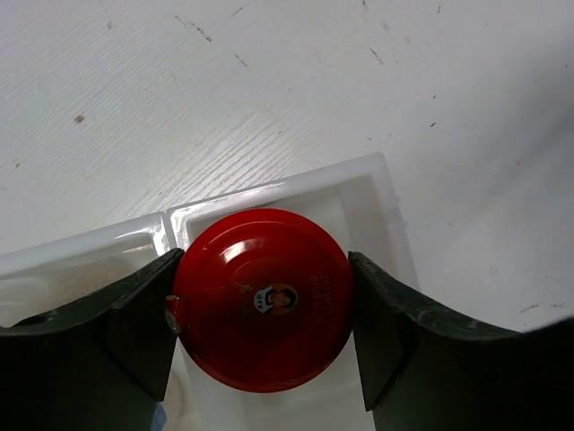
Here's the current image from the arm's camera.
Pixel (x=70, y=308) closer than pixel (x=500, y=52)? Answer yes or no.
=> yes
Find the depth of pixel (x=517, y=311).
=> 272 mm
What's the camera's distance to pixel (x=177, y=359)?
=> 254 mm
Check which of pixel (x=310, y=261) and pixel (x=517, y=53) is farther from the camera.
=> pixel (x=517, y=53)
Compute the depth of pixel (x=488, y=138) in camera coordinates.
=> 275 mm
